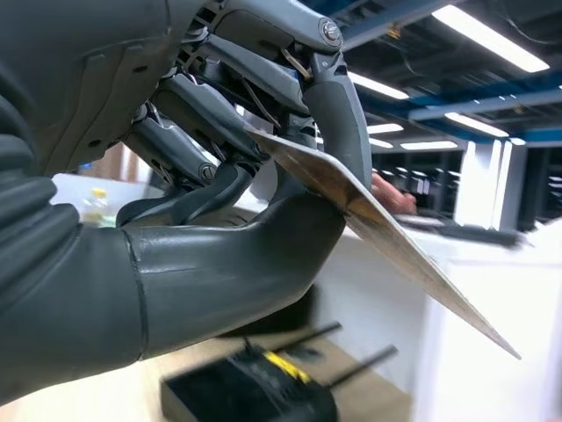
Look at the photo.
The z-distance from the camera to the surface at (435,332) is 28.6 cm.
Measured from the camera, the farther of the surface at (551,307) and the surface at (462,274) is the surface at (551,307).
Looking through the camera, the surface at (476,361) is about 30.8 cm away.
The surface at (486,293) lies at roughly 30.5 cm from the camera.
The camera is separated from the surface at (536,286) by 33.5 cm.
Relative to the camera, the surface at (529,333) sits at a depth of 33.8 cm.
A straight line from the surface at (435,332) to the surface at (476,361) would be 6.1 cm long.
